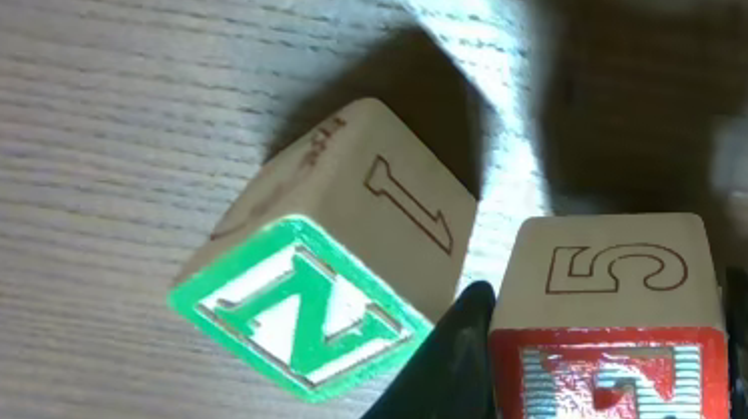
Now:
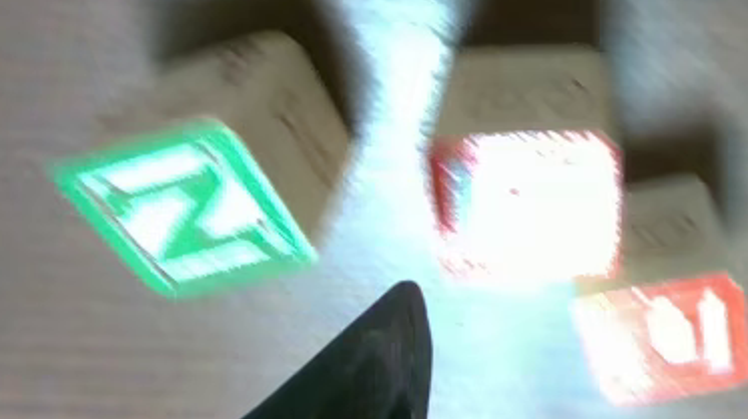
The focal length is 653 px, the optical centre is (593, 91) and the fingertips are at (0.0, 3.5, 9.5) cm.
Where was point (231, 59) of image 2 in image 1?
[320, 139]
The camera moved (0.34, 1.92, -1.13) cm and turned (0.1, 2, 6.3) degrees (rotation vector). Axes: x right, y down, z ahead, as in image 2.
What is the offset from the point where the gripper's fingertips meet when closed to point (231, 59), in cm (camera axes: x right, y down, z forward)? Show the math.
Match in image 1: (320, 139)
Lens distortion: small
Without the rotation = (320, 139) rotated by (-0.1, -2, -6.3) degrees = (300, 172)
Shift in y = 172 − 59 = 113 px
Pixels from centre = 172 − 91 = 81 px
Depth = (focal length × move down − pixels from centre × move ahead) / shift = (653 × 1.92 − 81 × (-1.13)) / 113 = (1253.76 − (-91.53)) / 113 = 1345.29 / 113 = 11.9 cm
Right of the camera = (x − centre x) × depth / focal length = (231 − 593) × 11.9 / 653 = -6.6 cm
Down from the camera = (y − centre y) × depth / focal length = (59 − 91) × 11.9 / 653 = -0.6 cm
Offset = (right, down, depth) − fingertips = (-6.6, -0.6, 11.9) − (0.0, 3.5, 9.5) = (-6.6, -4.1, 2.4) cm
Would closing now pinch that exact spot? no
